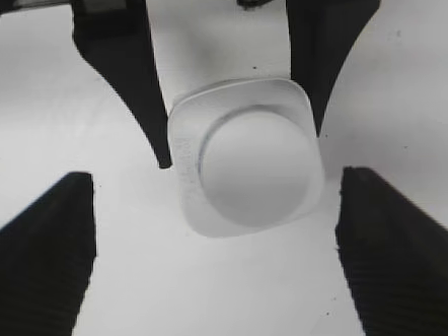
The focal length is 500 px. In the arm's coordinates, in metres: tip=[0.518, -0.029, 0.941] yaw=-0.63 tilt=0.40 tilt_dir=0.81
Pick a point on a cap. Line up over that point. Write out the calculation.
Cap: pixel (258, 163)
Going straight down, the gripper lands at: (210, 174)
Offset right in the picture ≈ 0.016 m
Offset up in the picture ≈ 0.003 m
Picture right, in the arm's axes = (cos(yaw), sin(yaw)) = (cos(-0.63), sin(-0.63)) = (0.808, -0.589)
Picture up, in the arm's axes = (-sin(yaw), cos(yaw)) = (0.589, 0.808)
Move = offset right × picture right + offset up × picture up = 0.016 × (0.808, -0.589) + 0.003 × (0.589, 0.808) = (0.015, -0.007) m
Goal = tip + move = (0.518, -0.029) + (0.015, -0.007) = (0.533, -0.036) m
Distance to move = √(0.015² + (-0.007)²) = 0.017 m
Already lined up (within 0.02 m)? 0.017 < 0.02, so yes
